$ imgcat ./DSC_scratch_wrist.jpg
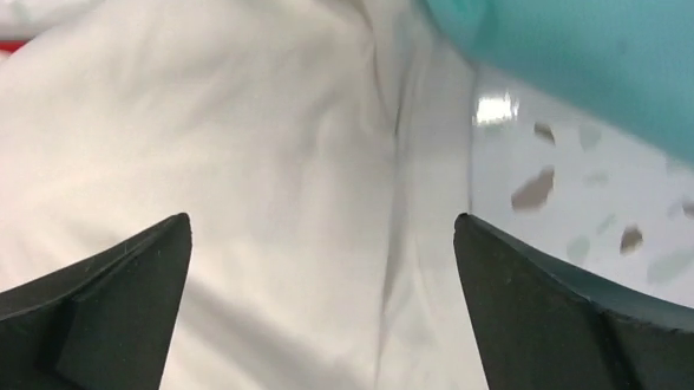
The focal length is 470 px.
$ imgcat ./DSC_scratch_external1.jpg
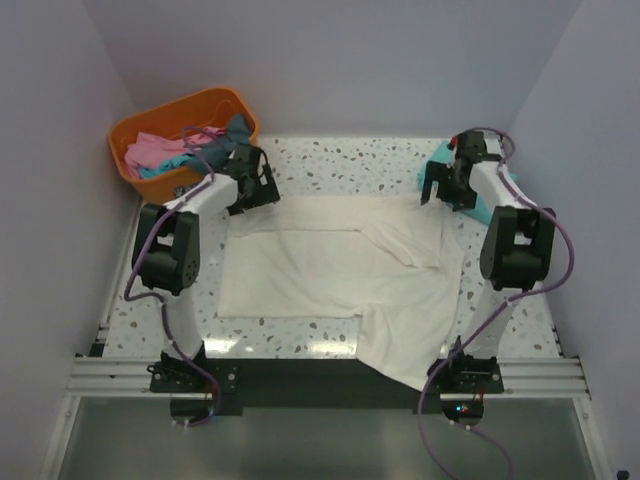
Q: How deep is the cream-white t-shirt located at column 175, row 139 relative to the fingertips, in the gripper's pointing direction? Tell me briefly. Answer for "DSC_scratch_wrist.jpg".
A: About 61 millimeters.
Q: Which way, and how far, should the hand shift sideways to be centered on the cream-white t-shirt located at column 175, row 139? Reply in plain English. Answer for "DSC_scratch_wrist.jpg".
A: Roughly 66 millimeters to the left for the cream-white t-shirt located at column 175, row 139.
